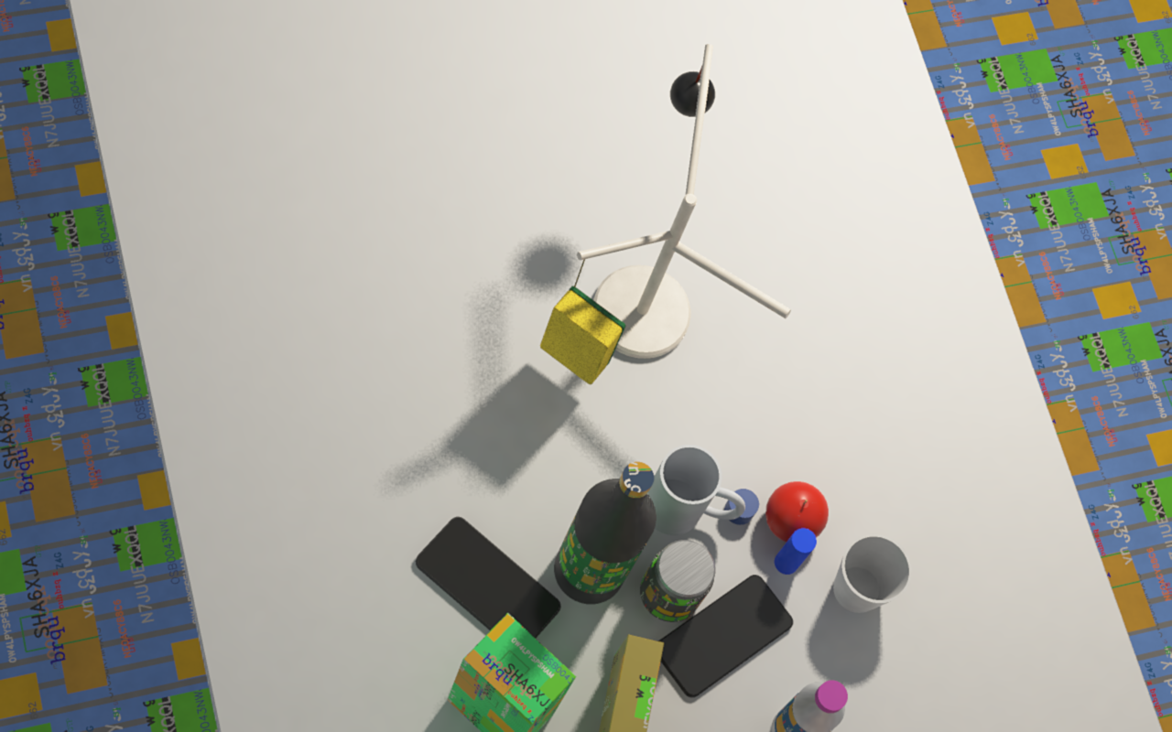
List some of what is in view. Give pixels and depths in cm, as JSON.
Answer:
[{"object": "box", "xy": [509, 682], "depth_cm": 204.4}, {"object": "phone", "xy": [724, 635], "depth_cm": 226.1}]

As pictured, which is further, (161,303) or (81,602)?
(81,602)

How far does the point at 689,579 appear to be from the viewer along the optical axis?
2188mm

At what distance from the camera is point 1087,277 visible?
3484mm

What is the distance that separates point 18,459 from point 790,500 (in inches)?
52.24

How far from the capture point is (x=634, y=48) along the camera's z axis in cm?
252.3

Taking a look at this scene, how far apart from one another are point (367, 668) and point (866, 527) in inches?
22.16

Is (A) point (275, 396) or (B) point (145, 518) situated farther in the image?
(B) point (145, 518)

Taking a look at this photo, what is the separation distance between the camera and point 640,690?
7.025ft

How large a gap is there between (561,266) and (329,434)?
0.328 metres

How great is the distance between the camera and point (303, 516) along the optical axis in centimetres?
225.0

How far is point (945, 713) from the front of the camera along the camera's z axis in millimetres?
2274

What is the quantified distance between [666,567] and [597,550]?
115 millimetres

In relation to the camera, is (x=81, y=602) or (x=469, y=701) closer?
(x=469, y=701)

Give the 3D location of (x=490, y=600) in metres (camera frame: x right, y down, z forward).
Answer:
(-0.099, 0.244, 2.237)

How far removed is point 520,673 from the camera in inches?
80.66

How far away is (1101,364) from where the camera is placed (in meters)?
3.428

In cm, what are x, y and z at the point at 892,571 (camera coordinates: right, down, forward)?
(32.5, 21.8, 228.1)
